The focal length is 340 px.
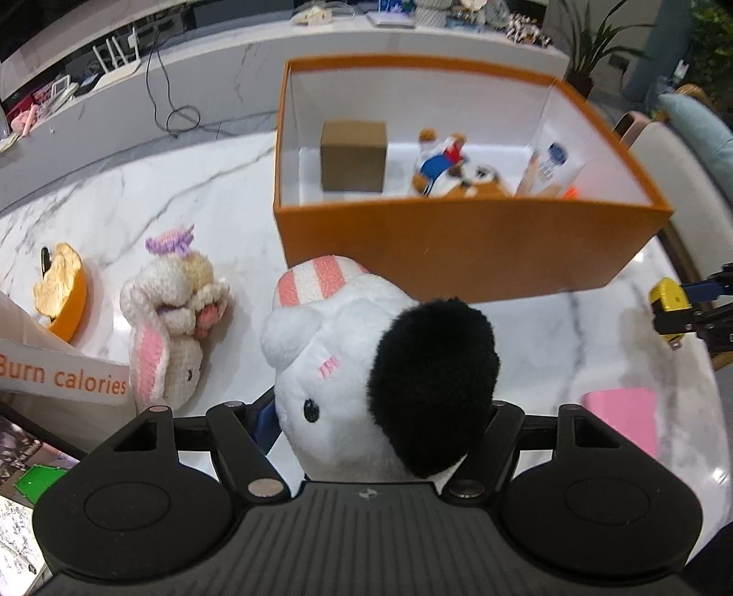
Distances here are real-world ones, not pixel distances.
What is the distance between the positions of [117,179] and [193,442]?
0.40m

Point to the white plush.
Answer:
[348,366]

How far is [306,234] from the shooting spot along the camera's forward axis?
158mm

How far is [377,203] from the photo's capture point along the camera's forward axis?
14.6 cm

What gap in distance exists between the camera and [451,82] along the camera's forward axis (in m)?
0.27

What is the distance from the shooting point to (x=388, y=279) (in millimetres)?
203

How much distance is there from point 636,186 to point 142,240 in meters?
0.44

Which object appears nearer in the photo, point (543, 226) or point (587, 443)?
point (587, 443)

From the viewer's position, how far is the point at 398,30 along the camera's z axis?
83.0 centimetres

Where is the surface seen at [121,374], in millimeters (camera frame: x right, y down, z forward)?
(-135, 36, 152)

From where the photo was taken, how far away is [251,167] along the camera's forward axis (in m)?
0.32

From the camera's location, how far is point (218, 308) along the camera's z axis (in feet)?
0.70

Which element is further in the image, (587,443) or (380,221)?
(380,221)

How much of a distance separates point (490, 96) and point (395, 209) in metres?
0.24

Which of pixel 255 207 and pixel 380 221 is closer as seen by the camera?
pixel 380 221

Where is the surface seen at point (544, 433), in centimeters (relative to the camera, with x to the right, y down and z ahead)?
(5.2, 3.6, 8.6)

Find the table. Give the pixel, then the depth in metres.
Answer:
(183,206), 0.294 metres

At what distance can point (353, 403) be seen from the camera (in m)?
0.09

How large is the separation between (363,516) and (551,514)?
35mm
